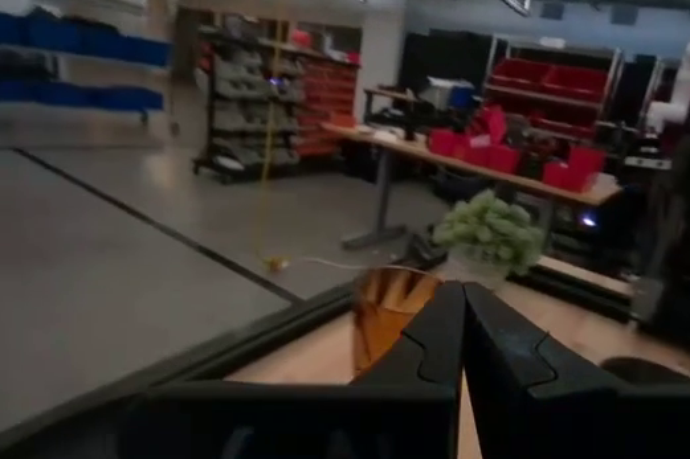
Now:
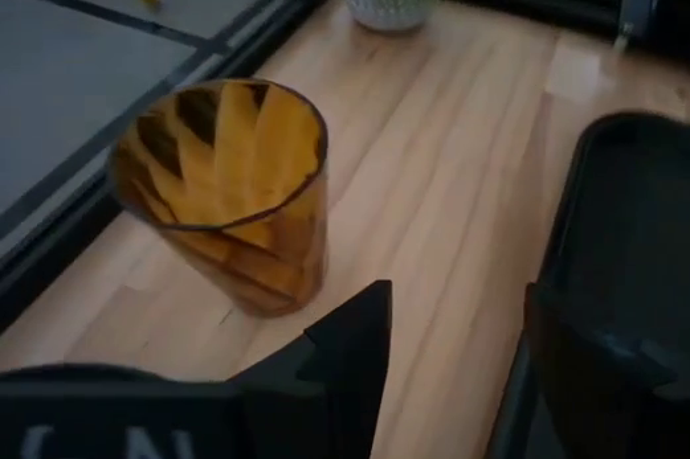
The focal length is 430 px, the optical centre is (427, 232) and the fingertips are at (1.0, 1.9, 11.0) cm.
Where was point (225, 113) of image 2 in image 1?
[399, 282]
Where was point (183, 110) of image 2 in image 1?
[383, 273]
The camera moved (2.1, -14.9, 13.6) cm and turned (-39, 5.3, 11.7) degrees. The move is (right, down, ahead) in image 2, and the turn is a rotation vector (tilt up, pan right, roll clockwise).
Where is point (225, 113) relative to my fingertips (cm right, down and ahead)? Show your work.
Match in image 1: (399, 282)
Lens distortion: small
With the camera's turn undone = (399, 282) rotated by (39, -5.3, -11.7) degrees = (327, -28)
Disparity in y = -28 - 113 = -141 px
Pixels from centre = -28 - 232 = -260 px
Depth = (focal length * move down - pixels from centre * move ahead) / disparity = (430 * (-14.9) - (-260) * 13.6) / (-141) = (-6407 - (-3536)) / (-141) = -2871 / (-141) = 20.4 cm
Right of the camera = (x - centre x) * depth / focal length = (225 - 427) * 20.4 / 430 = -9.6 cm
Down from the camera = (y - centre y) * depth / focal length = (113 - 232) * 20.4 / 430 = -5.6 cm
From the fingertips = (right, down, depth) - fingertips = (-9.6, -5.6, 20.4) - (1.0, 1.9, 11.0) = (-10.6, -7.5, 9.4) cm
Between the fingers? no
